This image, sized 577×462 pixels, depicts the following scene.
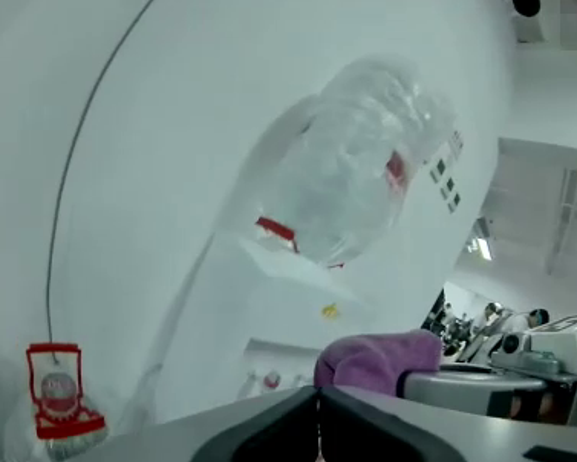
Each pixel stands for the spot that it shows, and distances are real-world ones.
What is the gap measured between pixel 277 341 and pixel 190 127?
420 millimetres

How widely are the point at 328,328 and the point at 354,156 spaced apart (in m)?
0.28

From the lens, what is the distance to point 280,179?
41.3cm

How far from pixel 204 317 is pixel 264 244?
16.4cm

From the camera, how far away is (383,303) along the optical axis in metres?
0.86

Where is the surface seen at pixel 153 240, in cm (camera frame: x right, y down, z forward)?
(-27.2, 1.3, 44.1)

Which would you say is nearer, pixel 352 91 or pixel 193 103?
pixel 352 91

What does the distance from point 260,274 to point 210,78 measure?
1.330 feet

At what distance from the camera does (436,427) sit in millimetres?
47

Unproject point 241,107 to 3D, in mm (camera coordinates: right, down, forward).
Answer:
(-100, -258, 469)

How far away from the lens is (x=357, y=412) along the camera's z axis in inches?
2.63

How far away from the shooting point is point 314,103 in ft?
1.78

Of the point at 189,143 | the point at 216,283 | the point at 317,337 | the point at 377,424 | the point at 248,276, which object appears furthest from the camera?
the point at 189,143

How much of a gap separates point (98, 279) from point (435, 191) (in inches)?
44.24

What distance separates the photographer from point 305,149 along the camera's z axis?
390 millimetres

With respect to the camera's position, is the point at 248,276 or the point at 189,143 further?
the point at 189,143

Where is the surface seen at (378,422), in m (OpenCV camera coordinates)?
(0.030, 0.064, 0.057)

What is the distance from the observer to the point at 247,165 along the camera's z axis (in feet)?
1.65

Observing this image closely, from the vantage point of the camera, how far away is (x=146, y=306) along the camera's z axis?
45.0 cm

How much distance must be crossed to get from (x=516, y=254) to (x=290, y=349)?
569.2cm

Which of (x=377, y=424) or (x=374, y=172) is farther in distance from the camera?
(x=374, y=172)

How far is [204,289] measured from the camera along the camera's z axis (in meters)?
0.42

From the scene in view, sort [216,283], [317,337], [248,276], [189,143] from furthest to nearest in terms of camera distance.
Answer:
[189,143], [216,283], [317,337], [248,276]
